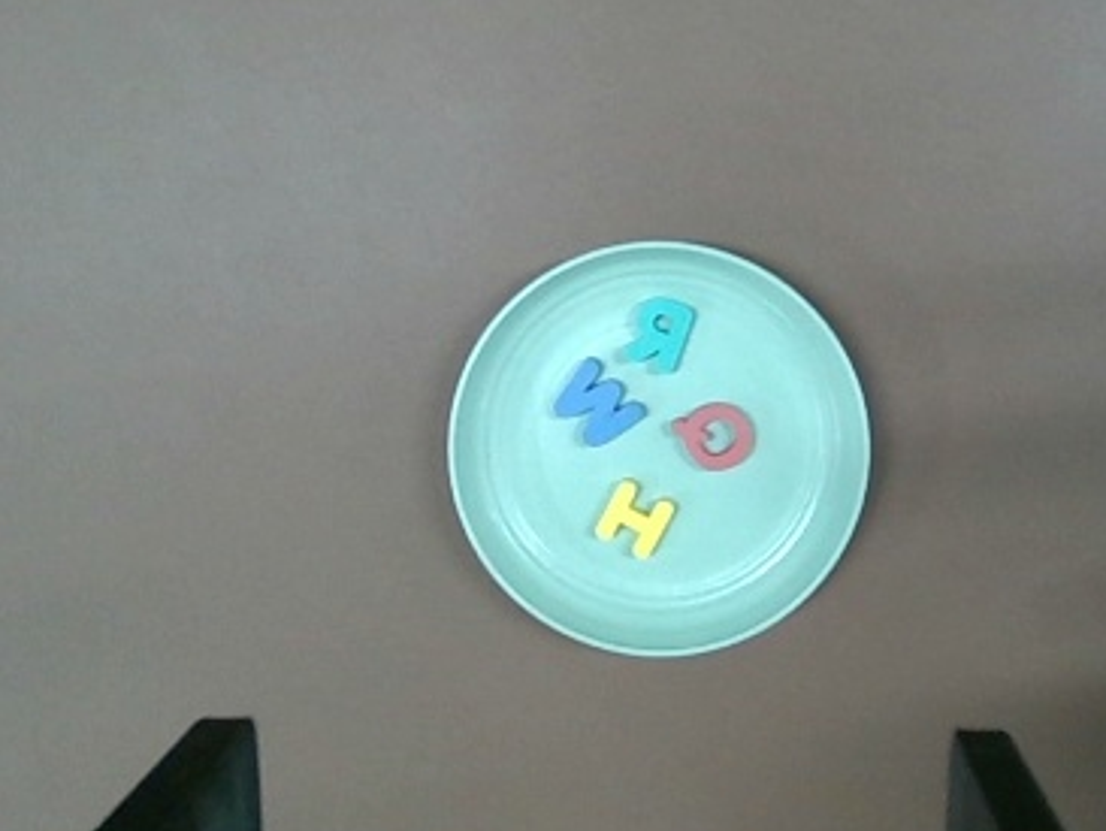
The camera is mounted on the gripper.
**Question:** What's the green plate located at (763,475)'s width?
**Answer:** 20.1 cm

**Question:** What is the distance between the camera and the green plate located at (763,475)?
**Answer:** 57.6 cm

